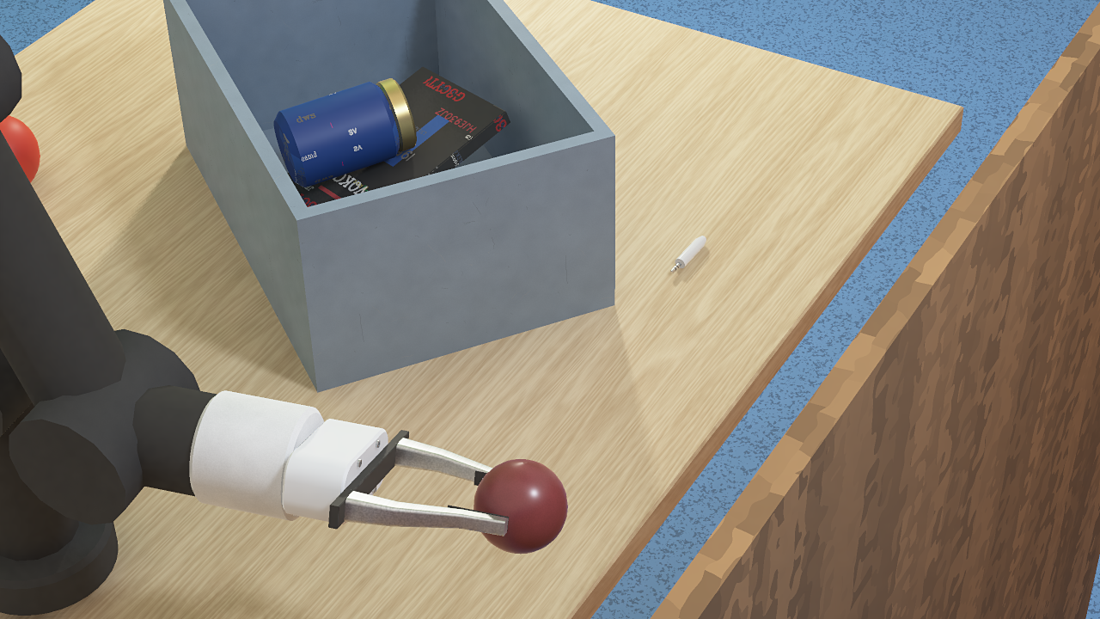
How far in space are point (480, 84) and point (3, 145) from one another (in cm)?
66.4

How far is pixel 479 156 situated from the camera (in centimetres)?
185.4

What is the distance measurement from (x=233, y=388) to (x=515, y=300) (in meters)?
0.235

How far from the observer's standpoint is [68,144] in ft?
6.188

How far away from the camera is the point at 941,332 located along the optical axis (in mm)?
1227

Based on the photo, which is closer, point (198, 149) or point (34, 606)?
point (34, 606)

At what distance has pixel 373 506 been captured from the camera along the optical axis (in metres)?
1.189

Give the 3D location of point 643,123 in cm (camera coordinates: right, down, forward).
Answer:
(8.7, -17.3, 189.6)

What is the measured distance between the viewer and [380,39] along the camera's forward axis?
188.7 centimetres

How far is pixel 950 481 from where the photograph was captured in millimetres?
1382

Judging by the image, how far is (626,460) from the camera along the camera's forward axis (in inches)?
60.81

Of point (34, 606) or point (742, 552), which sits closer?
point (742, 552)

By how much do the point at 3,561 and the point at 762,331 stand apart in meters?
0.624

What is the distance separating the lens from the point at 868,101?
1.918 m

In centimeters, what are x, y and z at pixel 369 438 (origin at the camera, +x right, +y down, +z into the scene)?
(-11.1, 7.9, 124.9)

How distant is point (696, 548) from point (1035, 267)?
1.104m

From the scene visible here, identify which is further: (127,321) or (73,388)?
(127,321)
